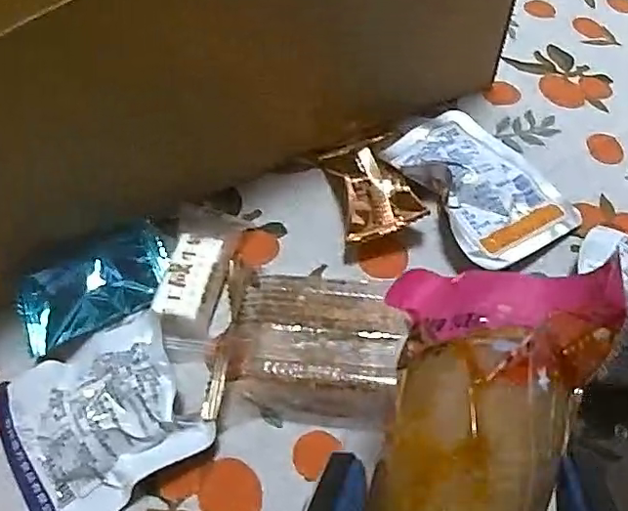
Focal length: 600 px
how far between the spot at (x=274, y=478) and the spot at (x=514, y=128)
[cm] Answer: It's about 20.1 centimeters.
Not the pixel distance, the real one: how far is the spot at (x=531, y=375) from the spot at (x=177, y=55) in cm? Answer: The distance is about 15.8 centimeters.
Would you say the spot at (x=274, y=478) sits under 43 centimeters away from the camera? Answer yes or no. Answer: Yes.
